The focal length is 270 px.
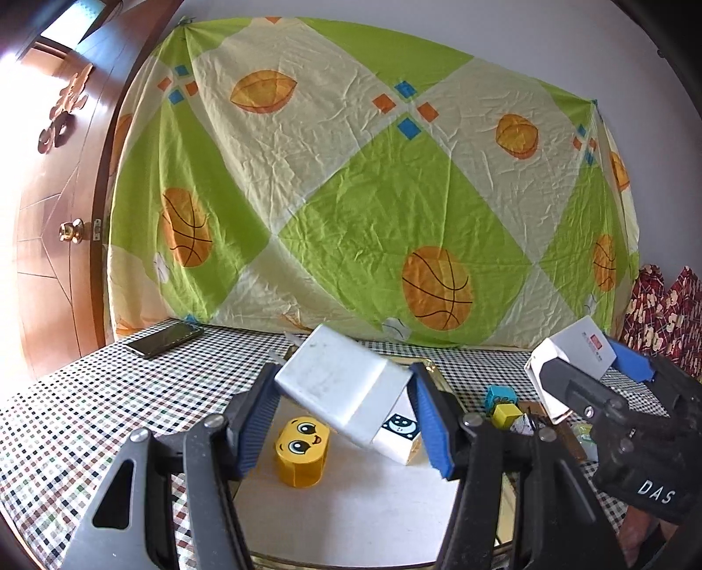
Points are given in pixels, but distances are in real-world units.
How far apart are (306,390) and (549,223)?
2.089 feet

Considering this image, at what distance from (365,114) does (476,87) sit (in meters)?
0.284

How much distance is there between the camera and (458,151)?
435mm

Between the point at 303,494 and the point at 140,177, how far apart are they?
65.5 cm

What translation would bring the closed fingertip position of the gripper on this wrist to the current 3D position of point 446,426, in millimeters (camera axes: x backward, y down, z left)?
(62, 2, -30)

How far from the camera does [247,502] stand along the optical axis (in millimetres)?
145

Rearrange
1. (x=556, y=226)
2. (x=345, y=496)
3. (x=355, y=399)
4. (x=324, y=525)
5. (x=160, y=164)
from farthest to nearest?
(x=556, y=226)
(x=160, y=164)
(x=345, y=496)
(x=324, y=525)
(x=355, y=399)

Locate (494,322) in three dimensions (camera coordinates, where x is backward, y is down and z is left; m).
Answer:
(-0.498, 0.046, -0.316)

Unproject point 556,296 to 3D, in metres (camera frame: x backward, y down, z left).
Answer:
(-0.488, -0.008, -0.503)

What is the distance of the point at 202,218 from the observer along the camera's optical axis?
45.8cm

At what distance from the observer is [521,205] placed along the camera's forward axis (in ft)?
1.487

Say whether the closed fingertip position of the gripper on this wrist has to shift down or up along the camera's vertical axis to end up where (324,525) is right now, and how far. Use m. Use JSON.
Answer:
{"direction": "down", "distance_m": 0.121}

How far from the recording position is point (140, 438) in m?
0.053

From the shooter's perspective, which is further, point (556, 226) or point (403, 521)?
point (556, 226)

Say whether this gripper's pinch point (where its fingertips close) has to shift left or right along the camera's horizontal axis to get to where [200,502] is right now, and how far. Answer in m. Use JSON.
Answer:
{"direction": "left", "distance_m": 0.030}

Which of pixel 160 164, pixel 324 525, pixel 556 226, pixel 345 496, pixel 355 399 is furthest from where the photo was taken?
pixel 556 226

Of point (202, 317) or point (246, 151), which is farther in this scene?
point (202, 317)

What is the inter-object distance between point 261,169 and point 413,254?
0.322 metres

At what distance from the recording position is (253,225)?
1.563 feet

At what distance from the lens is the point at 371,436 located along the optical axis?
8.9 centimetres

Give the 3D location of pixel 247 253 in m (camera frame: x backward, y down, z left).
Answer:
(-0.485, -0.089, 0.183)

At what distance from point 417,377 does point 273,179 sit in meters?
0.453

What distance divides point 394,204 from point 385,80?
0.280 m

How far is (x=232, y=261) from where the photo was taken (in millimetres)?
484

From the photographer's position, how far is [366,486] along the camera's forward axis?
18.0cm

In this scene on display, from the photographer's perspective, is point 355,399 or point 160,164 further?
point 160,164

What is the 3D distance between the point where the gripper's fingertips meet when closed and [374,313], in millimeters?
382
